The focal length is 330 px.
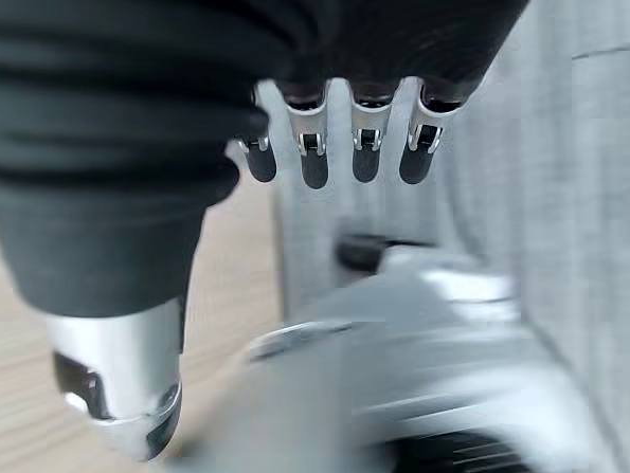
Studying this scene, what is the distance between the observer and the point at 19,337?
0.25 metres

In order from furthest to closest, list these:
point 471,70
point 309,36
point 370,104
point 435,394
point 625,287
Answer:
1. point 625,287
2. point 435,394
3. point 370,104
4. point 471,70
5. point 309,36

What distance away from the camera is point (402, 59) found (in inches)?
3.22

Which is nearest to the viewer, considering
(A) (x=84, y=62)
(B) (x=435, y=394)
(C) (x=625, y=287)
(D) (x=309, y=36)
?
(A) (x=84, y=62)

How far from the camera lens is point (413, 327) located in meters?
0.22

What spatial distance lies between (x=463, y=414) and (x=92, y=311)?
7.22 inches

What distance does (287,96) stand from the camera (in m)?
0.13

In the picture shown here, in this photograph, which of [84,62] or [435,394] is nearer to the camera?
[84,62]

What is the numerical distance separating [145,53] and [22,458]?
0.37 metres

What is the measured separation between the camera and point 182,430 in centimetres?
22.9

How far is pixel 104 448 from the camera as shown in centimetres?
27.7

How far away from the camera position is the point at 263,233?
0.61 meters

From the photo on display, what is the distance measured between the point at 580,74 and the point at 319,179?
0.56 meters

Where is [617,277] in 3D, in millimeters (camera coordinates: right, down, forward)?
(457, 63, 518)

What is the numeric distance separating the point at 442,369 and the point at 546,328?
463mm

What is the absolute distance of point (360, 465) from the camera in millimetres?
200

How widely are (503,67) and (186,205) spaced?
638 millimetres

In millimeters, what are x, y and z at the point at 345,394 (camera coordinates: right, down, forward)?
(16, 81, 168)

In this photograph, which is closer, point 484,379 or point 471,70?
point 471,70

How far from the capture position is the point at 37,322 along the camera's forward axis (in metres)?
0.25

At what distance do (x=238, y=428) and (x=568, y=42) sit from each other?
0.68 metres

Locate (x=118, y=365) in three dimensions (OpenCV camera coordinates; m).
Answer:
(-0.041, 0.027, 0.067)

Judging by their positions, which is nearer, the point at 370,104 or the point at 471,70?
the point at 471,70
